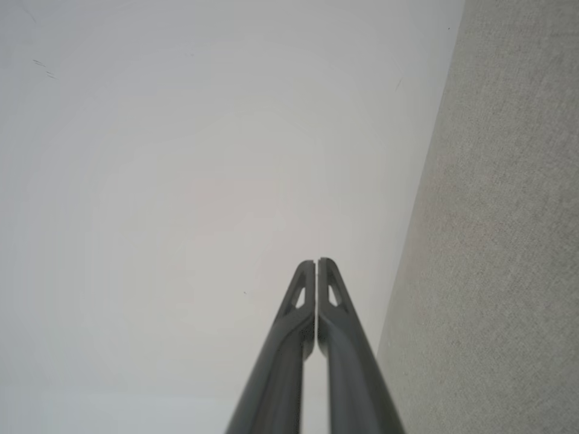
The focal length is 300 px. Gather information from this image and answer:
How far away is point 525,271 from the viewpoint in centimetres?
17.6

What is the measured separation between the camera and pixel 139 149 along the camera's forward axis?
0.521 metres

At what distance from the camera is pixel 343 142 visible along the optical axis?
50.6 centimetres

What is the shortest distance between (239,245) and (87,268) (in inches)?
12.07

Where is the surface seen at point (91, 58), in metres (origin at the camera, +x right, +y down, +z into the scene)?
(-0.301, -0.242, 0.464)

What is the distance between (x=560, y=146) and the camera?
0.501 feet

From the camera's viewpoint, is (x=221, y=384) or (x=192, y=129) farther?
(x=221, y=384)

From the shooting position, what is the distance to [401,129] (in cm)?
49.5

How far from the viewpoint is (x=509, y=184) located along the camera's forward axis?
193 millimetres

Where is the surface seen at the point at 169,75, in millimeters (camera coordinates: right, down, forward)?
(-186, -221, 473)

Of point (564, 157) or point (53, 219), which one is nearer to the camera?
point (564, 157)

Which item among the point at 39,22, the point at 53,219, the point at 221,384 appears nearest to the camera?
the point at 39,22

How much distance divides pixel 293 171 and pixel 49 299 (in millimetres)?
581

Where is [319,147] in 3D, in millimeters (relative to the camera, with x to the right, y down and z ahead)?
(53, -120, 511)

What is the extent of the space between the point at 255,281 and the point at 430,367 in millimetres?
389

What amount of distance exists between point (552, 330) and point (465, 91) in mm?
217

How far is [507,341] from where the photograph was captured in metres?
0.190

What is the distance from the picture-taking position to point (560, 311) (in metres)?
0.149

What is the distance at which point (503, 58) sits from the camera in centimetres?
20.9

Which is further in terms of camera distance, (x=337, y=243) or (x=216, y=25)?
(x=337, y=243)

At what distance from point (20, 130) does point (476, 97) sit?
0.666m

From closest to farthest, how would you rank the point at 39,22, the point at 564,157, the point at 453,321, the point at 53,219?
the point at 564,157
the point at 453,321
the point at 39,22
the point at 53,219

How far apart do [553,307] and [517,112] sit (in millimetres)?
129
